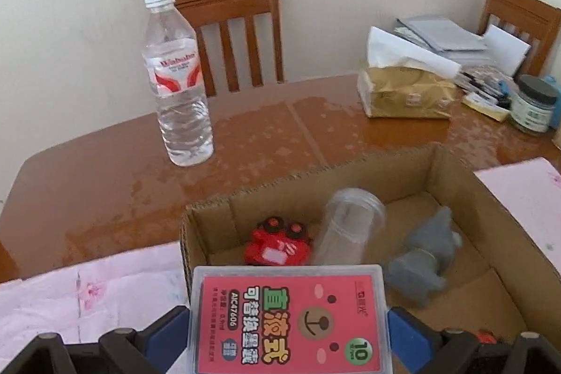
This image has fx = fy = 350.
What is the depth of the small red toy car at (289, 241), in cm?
28.5
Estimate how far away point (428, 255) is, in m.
0.244
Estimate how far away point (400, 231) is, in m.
0.319
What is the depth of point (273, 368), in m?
0.129
